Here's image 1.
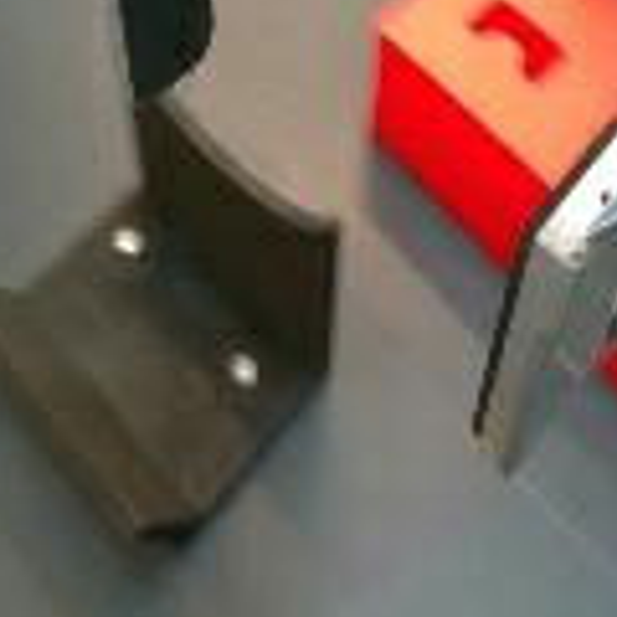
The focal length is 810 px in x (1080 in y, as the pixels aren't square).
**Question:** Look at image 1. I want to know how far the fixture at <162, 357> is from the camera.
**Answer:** Around 341 millimetres.

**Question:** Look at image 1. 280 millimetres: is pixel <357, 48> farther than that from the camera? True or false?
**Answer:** True.

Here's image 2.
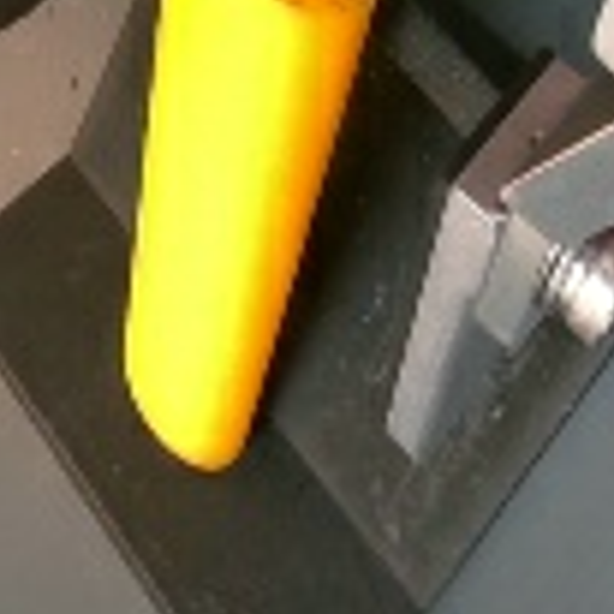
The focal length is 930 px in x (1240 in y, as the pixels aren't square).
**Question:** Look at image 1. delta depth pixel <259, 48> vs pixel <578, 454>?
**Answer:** Around 111 millimetres.

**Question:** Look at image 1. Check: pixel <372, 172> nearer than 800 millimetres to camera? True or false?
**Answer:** True.

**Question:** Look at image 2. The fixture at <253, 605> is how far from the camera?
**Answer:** Around 193 millimetres.

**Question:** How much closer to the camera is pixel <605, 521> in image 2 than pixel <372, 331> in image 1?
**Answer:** 169 millimetres.

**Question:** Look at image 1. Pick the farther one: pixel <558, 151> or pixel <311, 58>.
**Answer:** Pixel <311, 58>.

